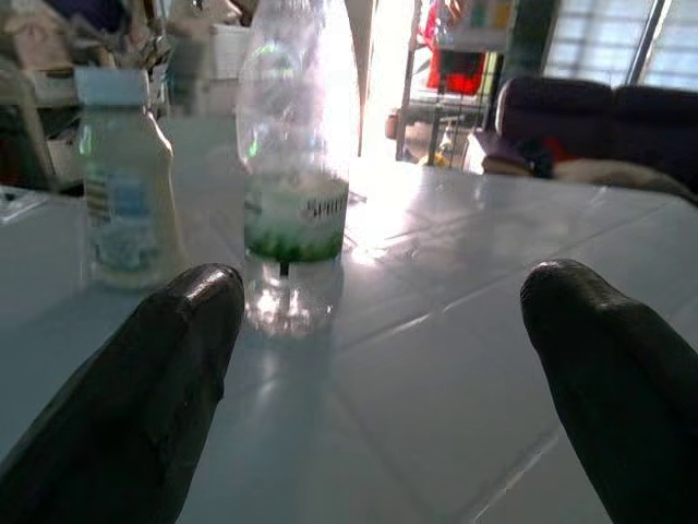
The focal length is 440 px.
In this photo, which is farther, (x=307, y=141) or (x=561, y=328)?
(x=307, y=141)

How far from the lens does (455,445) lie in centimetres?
19.3

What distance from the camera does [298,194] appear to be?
22.5 centimetres

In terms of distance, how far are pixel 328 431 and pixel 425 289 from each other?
15.4cm

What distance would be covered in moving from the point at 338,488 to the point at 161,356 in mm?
131

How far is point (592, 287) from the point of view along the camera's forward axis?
83mm

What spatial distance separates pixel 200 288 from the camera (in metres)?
0.08

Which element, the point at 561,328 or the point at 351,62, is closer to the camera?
the point at 561,328

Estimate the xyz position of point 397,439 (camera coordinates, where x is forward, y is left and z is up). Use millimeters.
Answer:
(194, -22, -80)

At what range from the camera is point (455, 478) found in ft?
0.58

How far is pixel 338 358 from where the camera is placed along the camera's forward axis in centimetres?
24.3

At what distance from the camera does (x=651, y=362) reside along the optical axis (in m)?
0.06

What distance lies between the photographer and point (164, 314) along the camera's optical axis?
2.80 inches

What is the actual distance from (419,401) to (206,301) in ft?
0.53

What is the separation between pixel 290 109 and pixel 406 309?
0.15 metres

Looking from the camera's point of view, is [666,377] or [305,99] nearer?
[666,377]

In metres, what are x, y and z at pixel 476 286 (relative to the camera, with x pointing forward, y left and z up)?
(0.336, -0.097, -0.022)

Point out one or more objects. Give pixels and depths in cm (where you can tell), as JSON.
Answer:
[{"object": "white bottle", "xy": [121, 197], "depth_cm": 26.5}, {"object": "clear bottle", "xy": [297, 164]}]
